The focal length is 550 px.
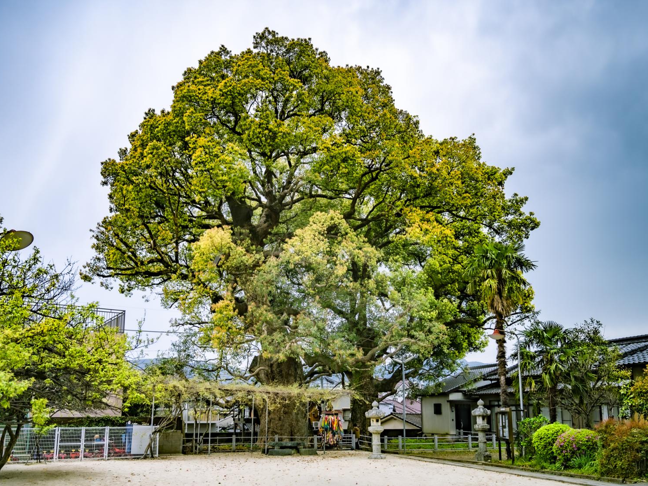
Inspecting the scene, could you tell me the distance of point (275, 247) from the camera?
26.9 metres

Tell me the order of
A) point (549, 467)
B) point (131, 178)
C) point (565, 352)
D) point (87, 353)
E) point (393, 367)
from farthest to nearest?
point (393, 367) → point (131, 178) → point (565, 352) → point (549, 467) → point (87, 353)

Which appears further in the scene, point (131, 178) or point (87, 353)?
point (131, 178)

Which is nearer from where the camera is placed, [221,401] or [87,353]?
[87,353]

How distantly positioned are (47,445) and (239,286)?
947 cm

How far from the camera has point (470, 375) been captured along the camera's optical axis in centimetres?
3415

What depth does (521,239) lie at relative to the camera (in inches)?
1060

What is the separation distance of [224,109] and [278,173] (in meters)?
4.50

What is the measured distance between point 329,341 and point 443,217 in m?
9.16

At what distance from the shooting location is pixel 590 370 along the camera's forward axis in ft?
65.9

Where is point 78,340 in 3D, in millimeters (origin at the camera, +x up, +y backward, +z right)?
(-2499, -14076, -6280)

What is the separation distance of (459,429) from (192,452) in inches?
682

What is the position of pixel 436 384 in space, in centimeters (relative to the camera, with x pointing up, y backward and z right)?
(-740, -2888, 584)

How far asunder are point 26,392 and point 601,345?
1886 cm

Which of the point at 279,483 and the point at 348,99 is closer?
the point at 279,483

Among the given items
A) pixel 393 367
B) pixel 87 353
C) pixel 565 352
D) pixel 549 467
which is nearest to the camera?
pixel 87 353

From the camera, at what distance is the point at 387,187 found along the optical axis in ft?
90.3

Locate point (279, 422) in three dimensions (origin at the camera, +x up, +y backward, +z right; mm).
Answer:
(-8140, -25061, -2031)

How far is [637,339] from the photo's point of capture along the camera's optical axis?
2695 centimetres

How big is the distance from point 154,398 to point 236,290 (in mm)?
5640

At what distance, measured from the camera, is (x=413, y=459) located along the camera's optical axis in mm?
21424

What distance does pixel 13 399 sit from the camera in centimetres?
1334

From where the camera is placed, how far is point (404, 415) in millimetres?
27664
